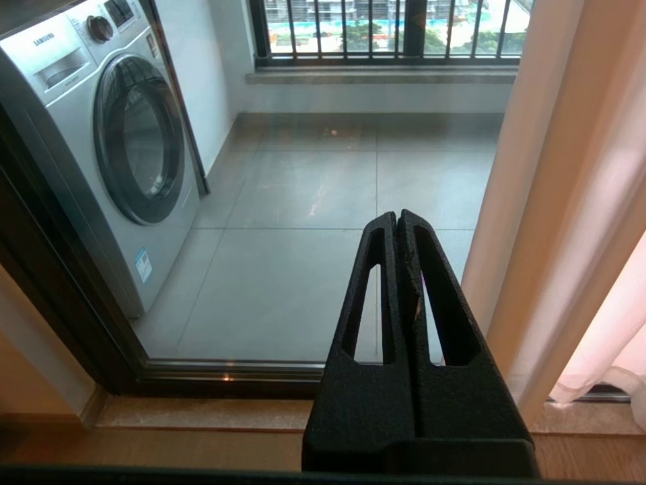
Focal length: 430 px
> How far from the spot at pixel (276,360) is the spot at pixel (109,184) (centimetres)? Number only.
61.0
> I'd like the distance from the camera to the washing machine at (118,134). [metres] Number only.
1.102
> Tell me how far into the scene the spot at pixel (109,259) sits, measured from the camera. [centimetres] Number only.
110.8
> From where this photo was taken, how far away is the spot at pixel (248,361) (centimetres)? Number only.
117.6
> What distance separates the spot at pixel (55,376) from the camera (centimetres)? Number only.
102.3
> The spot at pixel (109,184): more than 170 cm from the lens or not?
No.
